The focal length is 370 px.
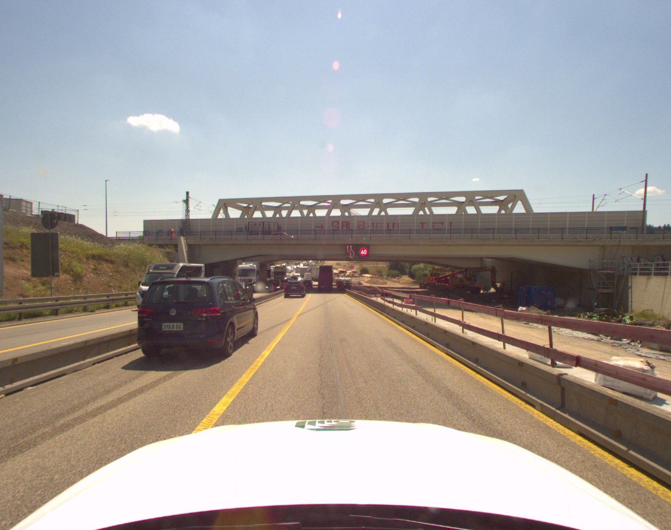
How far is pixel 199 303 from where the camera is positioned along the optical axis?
6.21 m

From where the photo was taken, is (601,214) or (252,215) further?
(252,215)

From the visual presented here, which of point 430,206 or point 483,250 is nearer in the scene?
point 483,250

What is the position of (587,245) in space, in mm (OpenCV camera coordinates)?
(27280, -2055, 41461)

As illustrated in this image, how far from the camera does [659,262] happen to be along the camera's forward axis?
1334 inches

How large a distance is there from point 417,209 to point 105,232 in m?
46.8

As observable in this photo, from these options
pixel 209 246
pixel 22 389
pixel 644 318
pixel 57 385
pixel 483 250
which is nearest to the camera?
pixel 22 389

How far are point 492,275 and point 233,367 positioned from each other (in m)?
59.6

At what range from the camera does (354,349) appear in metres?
8.21

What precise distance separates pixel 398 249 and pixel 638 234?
85.0 feet

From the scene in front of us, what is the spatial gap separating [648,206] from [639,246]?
46.6 feet

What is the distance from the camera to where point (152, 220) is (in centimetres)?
6600

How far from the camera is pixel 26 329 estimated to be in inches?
469

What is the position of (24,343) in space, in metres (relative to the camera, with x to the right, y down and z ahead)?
(-8.10, 2.00, 9.14)

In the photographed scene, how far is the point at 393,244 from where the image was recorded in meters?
45.2

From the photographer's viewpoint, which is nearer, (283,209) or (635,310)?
(635,310)

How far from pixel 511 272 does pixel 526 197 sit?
12.2 meters

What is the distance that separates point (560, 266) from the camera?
45381 millimetres

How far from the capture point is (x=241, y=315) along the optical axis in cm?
845

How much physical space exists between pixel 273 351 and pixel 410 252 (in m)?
39.3

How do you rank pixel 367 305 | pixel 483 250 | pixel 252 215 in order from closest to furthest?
pixel 367 305, pixel 483 250, pixel 252 215

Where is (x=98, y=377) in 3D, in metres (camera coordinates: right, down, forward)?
(-3.86, 1.80, 5.74)

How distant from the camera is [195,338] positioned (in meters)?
6.10
